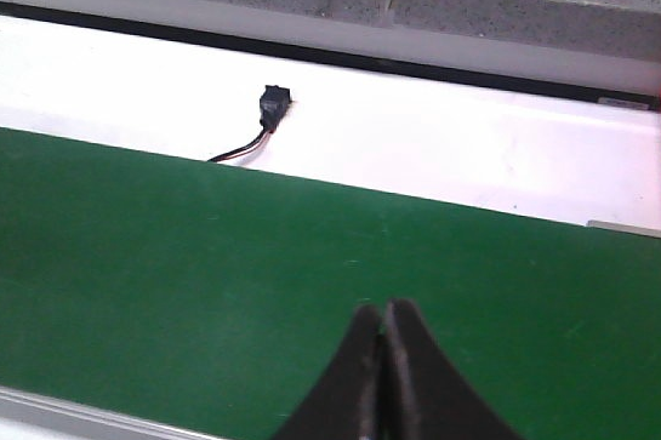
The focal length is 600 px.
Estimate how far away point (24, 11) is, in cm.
56.4
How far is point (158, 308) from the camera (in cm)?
30.2
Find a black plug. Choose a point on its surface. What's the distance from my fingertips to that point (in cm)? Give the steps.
Where the fingertips would meet: at (393, 351), depth ≈ 11.7 cm
Black plug: at (275, 101), depth ≈ 47.1 cm
Forward = object depth - fingertip depth = 47.1 - 11.7 = 35.4 cm
Right of the fingertips ≈ -8.4 cm
Down from the fingertips ≈ -10.0 cm
Straight-line distance = √(forward² + right² + down²) = √(35.4² + (-8.4)² + (-10.0)²) = 37.7 cm
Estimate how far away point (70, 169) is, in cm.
35.8
